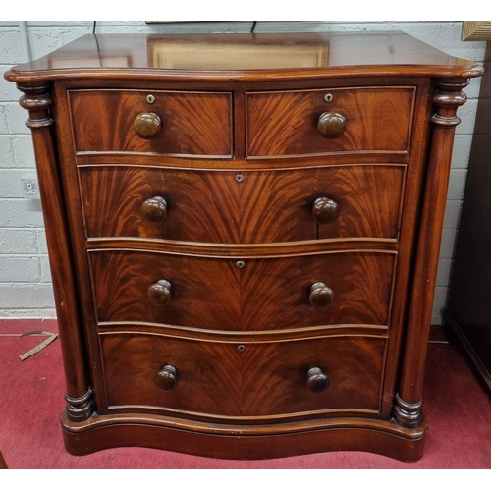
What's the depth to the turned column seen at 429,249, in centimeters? 247
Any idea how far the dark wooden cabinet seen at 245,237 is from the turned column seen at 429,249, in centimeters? 51
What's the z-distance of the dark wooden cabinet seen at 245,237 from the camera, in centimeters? 244
